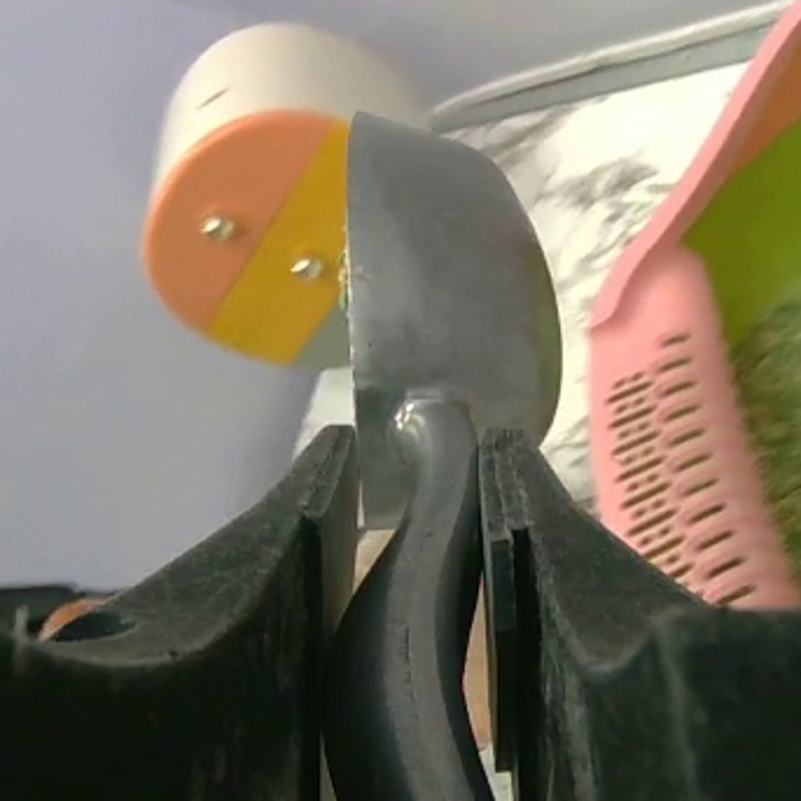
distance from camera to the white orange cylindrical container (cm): 68
